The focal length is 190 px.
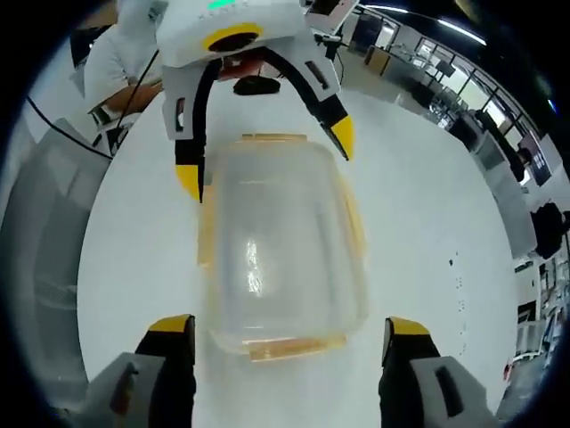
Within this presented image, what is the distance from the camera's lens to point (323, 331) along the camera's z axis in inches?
6.60

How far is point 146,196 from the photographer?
198 millimetres

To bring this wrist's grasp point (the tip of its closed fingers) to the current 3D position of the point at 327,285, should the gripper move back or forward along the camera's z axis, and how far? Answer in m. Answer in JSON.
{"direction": "forward", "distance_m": 0.060}

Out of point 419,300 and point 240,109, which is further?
point 240,109

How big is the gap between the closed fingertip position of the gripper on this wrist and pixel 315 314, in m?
0.06

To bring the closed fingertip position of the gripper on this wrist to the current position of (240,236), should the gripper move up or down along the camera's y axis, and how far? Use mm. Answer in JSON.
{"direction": "up", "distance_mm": 46}

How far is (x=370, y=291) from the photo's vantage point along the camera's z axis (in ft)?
0.63

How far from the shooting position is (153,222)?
187mm

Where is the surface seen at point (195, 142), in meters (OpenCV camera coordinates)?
(-0.069, -0.066, 0.121)

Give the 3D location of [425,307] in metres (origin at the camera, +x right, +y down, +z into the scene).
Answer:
(0.192, 0.109, 0.189)

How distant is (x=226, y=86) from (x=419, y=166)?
47.2 centimetres

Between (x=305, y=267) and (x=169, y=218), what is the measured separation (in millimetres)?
166

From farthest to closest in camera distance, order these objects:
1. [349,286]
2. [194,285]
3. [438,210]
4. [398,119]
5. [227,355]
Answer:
[398,119], [438,210], [349,286], [194,285], [227,355]

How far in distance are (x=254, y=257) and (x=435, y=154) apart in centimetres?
51.0

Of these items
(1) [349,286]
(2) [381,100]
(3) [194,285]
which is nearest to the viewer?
(3) [194,285]

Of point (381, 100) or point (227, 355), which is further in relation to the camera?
point (381, 100)

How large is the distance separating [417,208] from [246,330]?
30.2cm

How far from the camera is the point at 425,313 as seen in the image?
18.6 centimetres

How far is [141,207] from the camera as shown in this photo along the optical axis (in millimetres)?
191

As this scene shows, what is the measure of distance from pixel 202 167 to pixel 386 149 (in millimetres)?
325

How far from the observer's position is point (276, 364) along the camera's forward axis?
0.15m

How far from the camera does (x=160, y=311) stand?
0.491 ft

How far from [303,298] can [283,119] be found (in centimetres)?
28.2

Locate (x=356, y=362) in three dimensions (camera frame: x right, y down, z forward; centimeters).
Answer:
(7.7, 14.6, 15.6)

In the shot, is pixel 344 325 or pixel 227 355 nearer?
pixel 227 355

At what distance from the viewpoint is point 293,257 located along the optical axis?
195 mm

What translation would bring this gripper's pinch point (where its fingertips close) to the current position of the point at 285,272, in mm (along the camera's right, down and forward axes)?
(-12, -11, 59)
